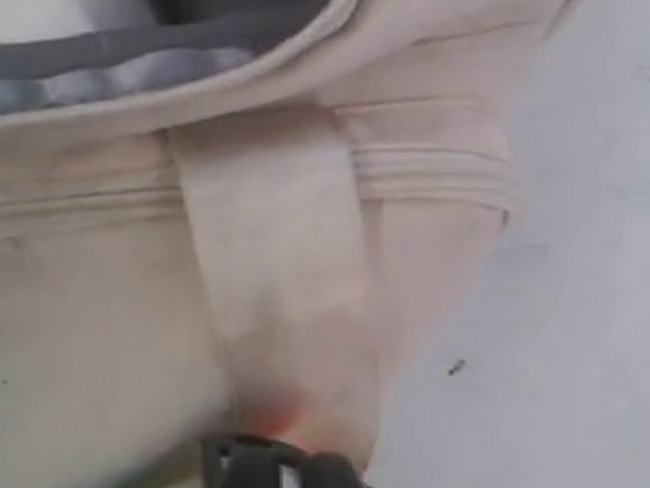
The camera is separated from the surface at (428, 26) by 19.4cm.
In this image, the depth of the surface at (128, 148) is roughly 19.8cm.
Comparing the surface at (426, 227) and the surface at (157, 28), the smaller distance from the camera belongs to the surface at (157, 28).
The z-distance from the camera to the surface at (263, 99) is 17.9cm.
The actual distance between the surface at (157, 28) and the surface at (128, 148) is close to 2.8cm.
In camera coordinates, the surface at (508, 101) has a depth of 22.7cm.
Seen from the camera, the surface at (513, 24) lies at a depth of 21.4cm.
